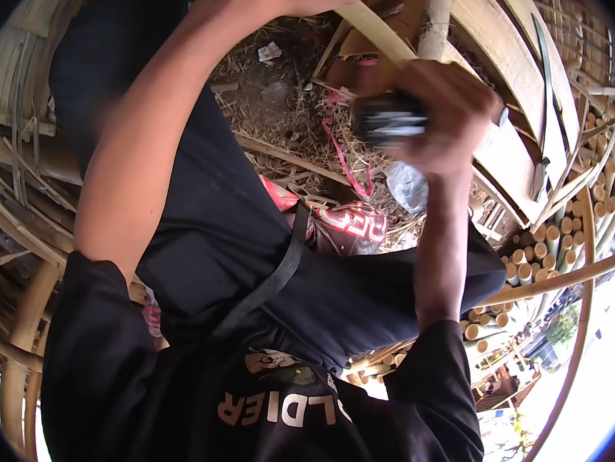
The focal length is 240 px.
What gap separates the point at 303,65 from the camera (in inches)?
17.24

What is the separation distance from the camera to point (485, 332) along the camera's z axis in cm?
119.4

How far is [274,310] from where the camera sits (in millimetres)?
286

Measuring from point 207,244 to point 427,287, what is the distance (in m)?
0.28

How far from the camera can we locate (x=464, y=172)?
0.526ft

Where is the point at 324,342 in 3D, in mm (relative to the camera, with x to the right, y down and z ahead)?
(27, 178, 349)

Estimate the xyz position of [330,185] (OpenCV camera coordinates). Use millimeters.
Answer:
(64, -123, 639)

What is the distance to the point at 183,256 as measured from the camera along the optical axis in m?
0.23

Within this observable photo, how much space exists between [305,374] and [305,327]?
12.4 cm

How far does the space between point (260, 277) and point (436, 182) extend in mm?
207

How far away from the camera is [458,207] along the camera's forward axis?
0.19 m

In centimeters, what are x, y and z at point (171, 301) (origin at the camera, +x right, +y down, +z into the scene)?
(-16.9, 8.8, 25.0)

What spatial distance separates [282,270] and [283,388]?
13.4 centimetres

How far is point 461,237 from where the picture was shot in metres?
0.22

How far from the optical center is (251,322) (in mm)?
289

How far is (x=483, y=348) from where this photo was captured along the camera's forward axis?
3.236 ft
